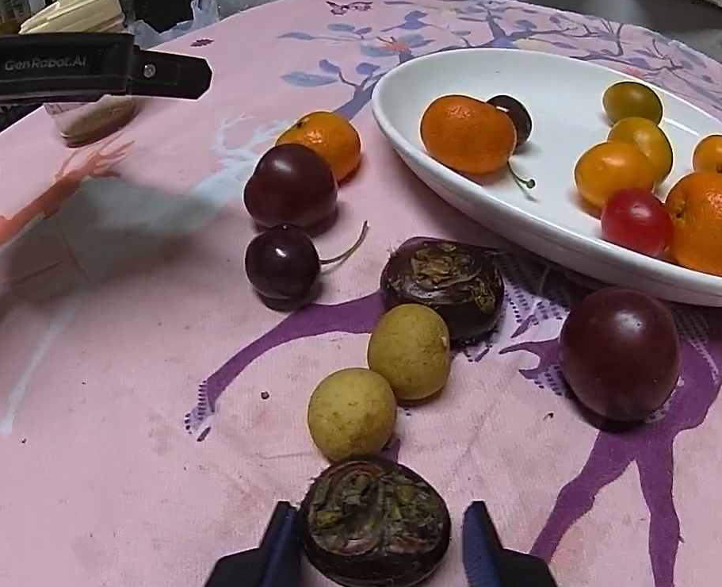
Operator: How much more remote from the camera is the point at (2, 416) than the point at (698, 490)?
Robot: 32 millimeters
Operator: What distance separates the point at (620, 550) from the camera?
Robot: 106 millimeters
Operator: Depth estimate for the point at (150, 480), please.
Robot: 127 millimeters
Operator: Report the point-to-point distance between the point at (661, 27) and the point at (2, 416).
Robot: 1198 millimeters
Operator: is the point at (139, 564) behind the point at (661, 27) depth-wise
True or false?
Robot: false
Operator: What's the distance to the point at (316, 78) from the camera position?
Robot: 359 millimeters
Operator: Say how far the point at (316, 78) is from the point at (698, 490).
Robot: 361 millimeters
